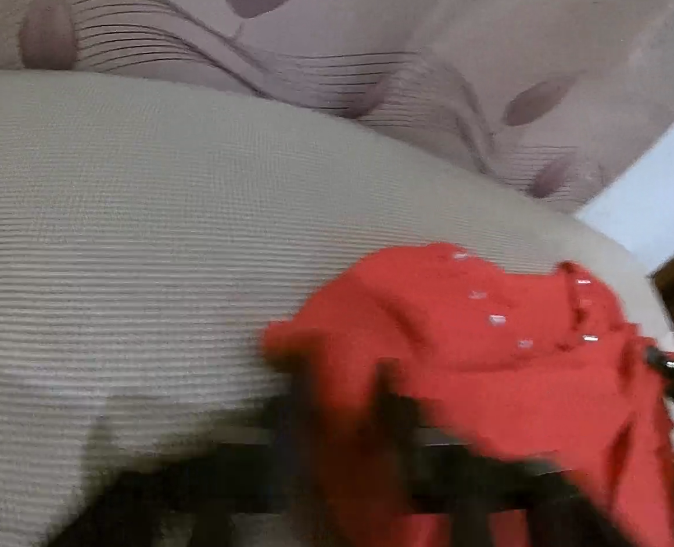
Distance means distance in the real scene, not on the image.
How far are the spot at pixel (509,142) and the spot at pixel (464,349) from each other? Write numbers in words. Two hundred forty millimetres.
Is the spot at pixel (213,164) nearer the camera than the spot at pixel (305,364), or is it the reverse? The spot at pixel (305,364).
depth from camera for the spot at pixel (285,230)
Write numbers in words. One hundred seventy-six millimetres.
